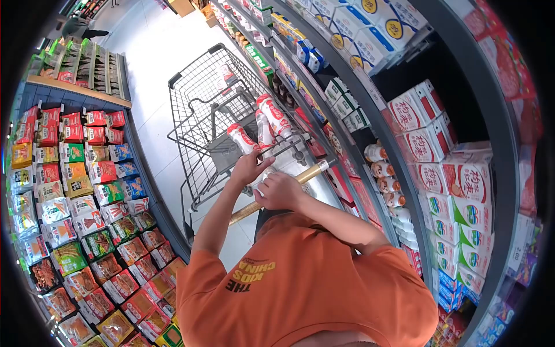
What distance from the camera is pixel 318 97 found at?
591 millimetres

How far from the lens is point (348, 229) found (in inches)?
15.62

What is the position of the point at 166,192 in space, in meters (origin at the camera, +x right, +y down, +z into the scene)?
(-1.094, 0.148, 1.551)

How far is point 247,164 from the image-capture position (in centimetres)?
51.5

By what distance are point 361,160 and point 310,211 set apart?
302 mm

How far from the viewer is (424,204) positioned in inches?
11.87

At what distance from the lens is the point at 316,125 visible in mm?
870

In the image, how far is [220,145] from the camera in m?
0.737

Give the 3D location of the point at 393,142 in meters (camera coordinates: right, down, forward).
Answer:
(0.254, -0.075, 0.316)

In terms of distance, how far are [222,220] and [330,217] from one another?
0.269 m

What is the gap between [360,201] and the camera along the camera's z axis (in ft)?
2.846

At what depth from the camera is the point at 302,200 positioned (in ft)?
1.374

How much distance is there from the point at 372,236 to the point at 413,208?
12.5 centimetres

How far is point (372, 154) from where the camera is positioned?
1.703 feet

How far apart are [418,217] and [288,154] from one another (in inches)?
44.27

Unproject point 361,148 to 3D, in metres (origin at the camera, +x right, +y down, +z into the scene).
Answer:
(0.302, -0.101, 0.566)
